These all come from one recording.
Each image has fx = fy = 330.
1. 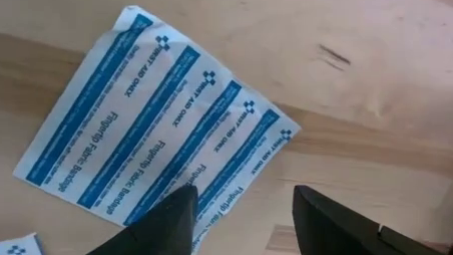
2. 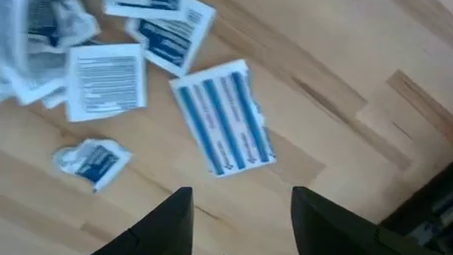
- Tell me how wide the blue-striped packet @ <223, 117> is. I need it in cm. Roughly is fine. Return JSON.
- {"answer_cm": 5}
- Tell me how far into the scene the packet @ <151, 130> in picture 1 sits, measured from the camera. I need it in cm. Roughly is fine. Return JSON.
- {"answer_cm": 9}
